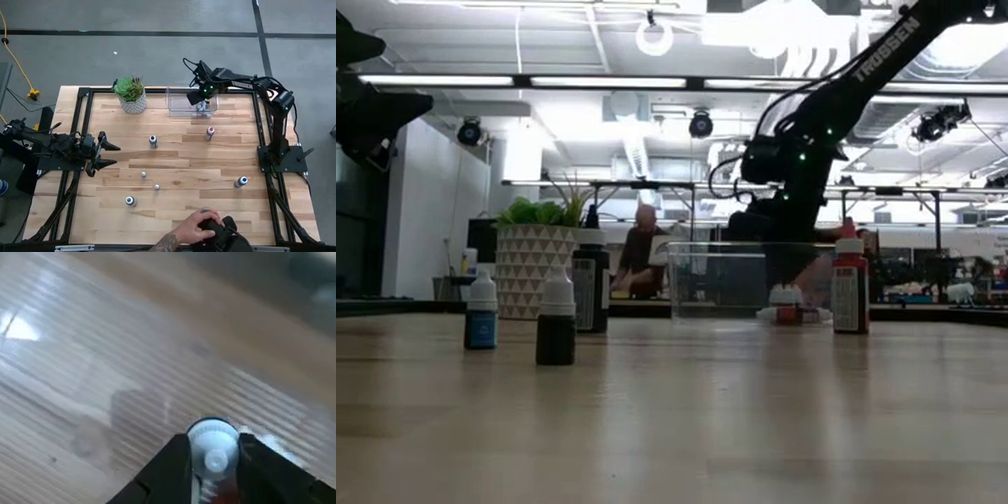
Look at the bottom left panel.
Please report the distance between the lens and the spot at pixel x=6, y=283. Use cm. 16.1 centimetres from the camera.
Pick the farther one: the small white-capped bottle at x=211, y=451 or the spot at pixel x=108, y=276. Farther: the spot at pixel x=108, y=276
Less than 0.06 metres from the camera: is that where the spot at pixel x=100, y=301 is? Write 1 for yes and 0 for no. 0
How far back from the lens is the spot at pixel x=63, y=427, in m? That's 0.160 metres.
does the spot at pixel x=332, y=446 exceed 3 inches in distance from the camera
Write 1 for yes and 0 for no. 1
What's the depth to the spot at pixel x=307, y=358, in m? It's about 0.144 metres away.
